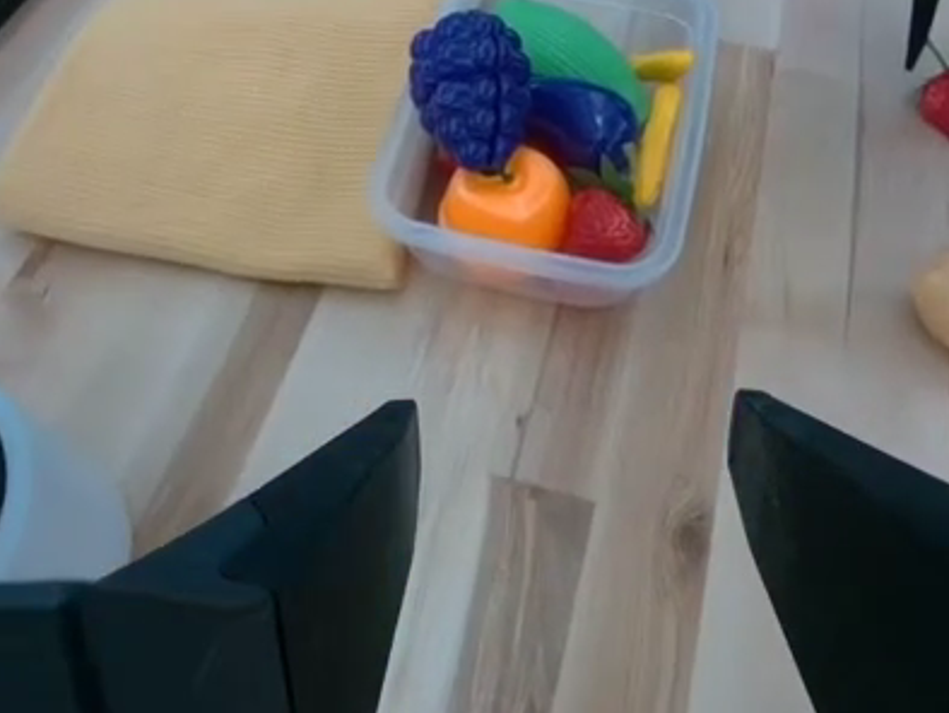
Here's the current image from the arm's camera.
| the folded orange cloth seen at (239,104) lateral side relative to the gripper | left |
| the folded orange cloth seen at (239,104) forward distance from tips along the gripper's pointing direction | 266 mm |
